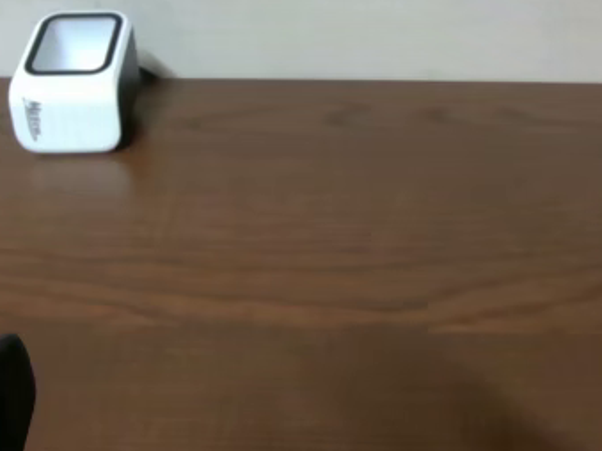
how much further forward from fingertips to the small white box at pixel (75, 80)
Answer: 0.370 m
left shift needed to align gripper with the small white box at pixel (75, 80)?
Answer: yes
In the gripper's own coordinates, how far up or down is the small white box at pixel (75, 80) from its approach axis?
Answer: down 0.055 m
